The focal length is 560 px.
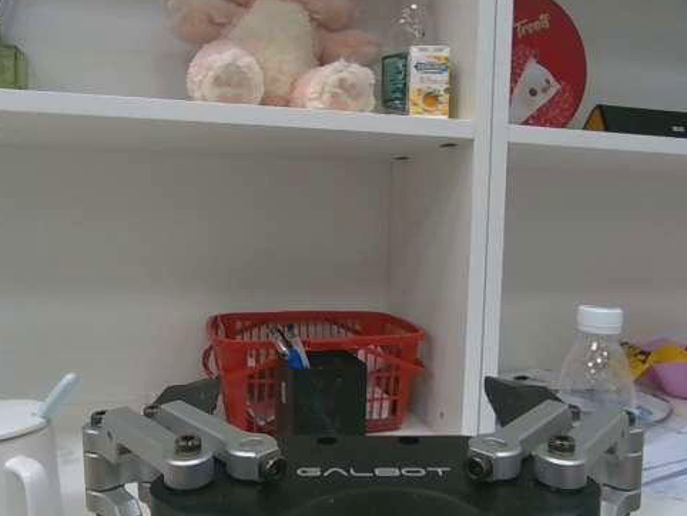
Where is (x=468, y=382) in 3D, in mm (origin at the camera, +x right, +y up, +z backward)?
(129, -129, -581)

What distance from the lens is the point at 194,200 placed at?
720 millimetres

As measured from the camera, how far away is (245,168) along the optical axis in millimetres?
736

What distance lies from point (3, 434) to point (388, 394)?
39.4cm

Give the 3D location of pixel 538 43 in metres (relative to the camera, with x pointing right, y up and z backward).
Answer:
(0.261, 0.289, -0.755)

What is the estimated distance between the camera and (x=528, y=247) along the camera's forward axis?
0.86m

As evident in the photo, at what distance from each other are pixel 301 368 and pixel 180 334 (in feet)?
0.95

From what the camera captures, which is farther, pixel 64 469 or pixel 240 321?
pixel 240 321

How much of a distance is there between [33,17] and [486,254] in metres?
0.60

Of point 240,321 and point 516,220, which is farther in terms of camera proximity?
point 516,220

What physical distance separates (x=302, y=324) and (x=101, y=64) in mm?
418

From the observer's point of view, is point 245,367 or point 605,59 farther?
point 605,59

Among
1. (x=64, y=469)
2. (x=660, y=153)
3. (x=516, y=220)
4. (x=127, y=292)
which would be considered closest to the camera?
(x=64, y=469)

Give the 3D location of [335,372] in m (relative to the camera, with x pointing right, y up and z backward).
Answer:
(-0.007, -0.104, -0.504)

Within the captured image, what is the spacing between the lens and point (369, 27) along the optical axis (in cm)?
75.9

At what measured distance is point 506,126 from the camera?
572 millimetres

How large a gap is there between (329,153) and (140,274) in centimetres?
28.7

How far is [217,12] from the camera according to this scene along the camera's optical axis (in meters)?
0.62

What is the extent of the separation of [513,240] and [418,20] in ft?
1.22

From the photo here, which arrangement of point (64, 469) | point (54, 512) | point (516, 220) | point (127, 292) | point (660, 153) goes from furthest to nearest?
1. point (516, 220)
2. point (127, 292)
3. point (660, 153)
4. point (64, 469)
5. point (54, 512)

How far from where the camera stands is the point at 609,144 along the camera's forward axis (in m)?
0.61

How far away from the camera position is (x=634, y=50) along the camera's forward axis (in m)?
0.88

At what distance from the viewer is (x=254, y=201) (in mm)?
741
